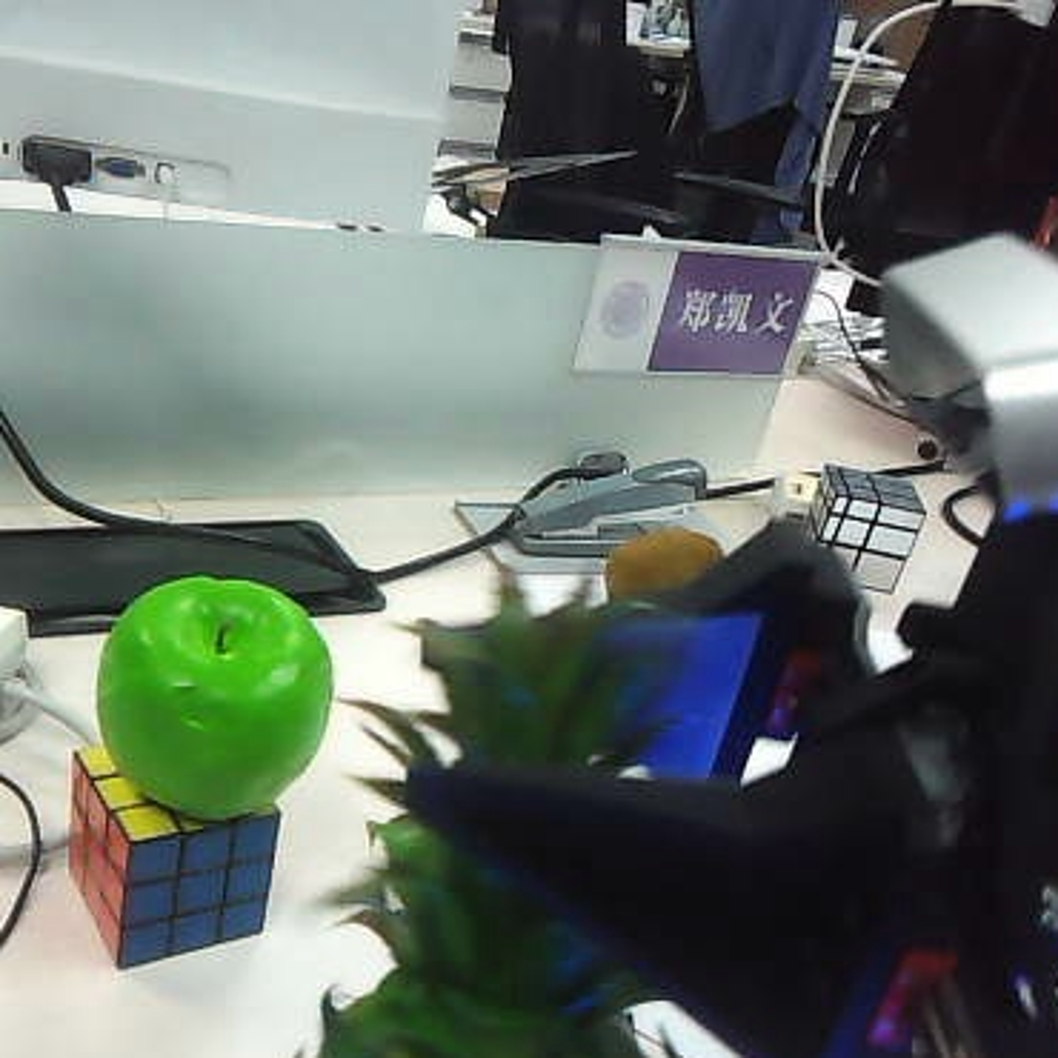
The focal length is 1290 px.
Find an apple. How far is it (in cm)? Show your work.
Location: (213, 679)
Edge pixels: (214, 579), (214, 819)
Apparent size = 819 - 579 = 240 px
Real size ≈ 8.0 cm
Depth = focal length × real size / apparent size = 1290 × 8.0 / 240 = 43.0 cm
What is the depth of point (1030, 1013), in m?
0.190
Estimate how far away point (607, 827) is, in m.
0.219
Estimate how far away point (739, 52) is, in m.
3.333
